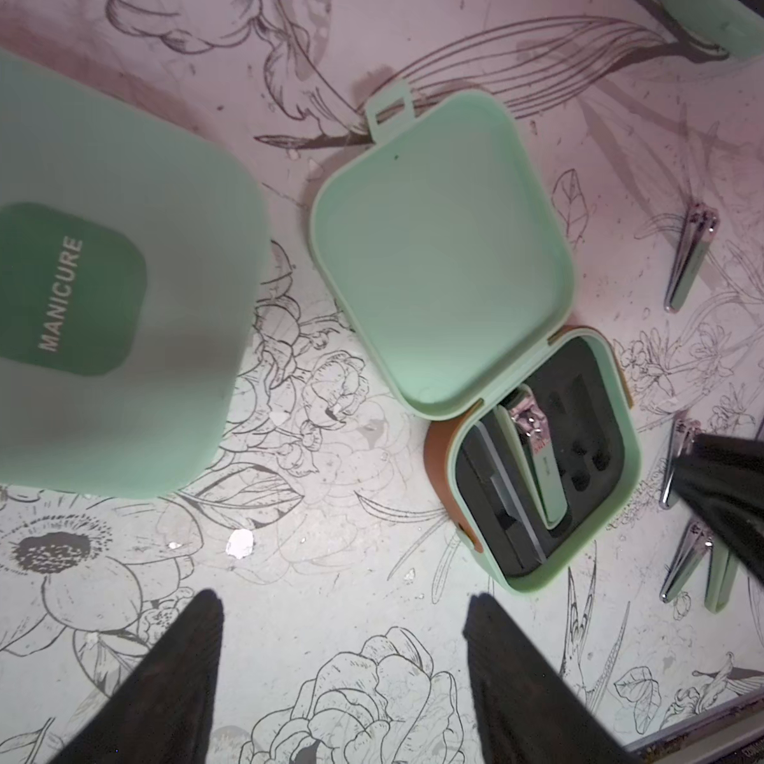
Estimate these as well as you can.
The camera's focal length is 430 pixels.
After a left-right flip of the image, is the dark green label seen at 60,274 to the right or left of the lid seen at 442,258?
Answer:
right
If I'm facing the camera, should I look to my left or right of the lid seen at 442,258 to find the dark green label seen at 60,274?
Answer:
right
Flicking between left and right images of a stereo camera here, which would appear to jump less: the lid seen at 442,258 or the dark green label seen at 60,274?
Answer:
the lid
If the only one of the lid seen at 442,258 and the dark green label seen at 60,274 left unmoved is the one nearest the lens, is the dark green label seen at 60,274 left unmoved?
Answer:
yes
